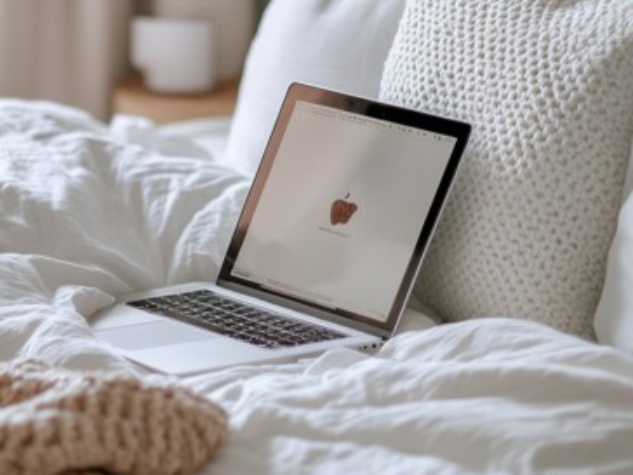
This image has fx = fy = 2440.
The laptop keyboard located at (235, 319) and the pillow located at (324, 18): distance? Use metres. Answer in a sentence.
My estimate is 0.52m.
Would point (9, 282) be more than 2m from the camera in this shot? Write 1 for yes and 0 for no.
1
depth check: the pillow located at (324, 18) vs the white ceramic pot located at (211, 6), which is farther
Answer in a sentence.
The white ceramic pot is the farther one.
